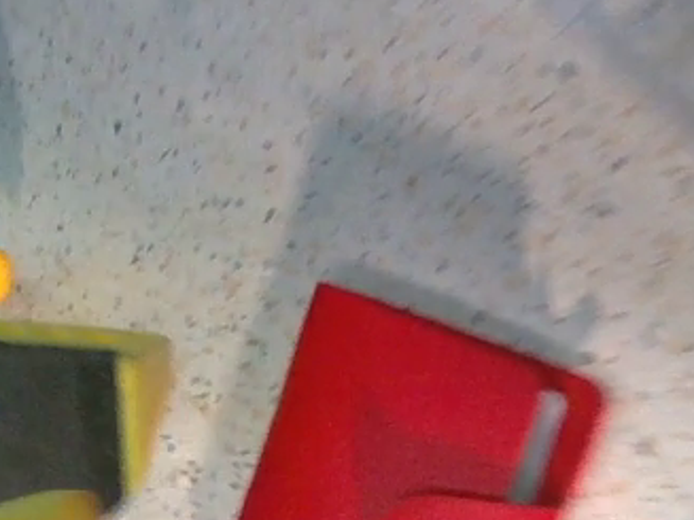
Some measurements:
- how far is the point at [618, 247] from the point at [230, 421] in real life
[A] 7.4 inches
[B] 4.8 inches
- B
- how far is the point at [448, 58] from the point at [540, 149] in real life
[A] 2.2 inches
[B] 1.1 inches
[C] 1.5 inches
- C
- how far is the point at [192, 162] from the point at [654, 436] in real life
[A] 3.1 inches
[B] 6.4 inches
- B
- Which has the lower depth value, the point at [230, 421] or the point at [540, 149]?
[A] the point at [540, 149]
[B] the point at [230, 421]
- A
- The point at [83, 143]: less than 28 inches from camera?
[A] No
[B] Yes
- B
- Tell me how far into the scene the point at [618, 247] sits, measured from the camera.
[A] 1.7 inches
[B] 3.6 inches
[C] 7.9 inches
[D] 0.8 inches
- C
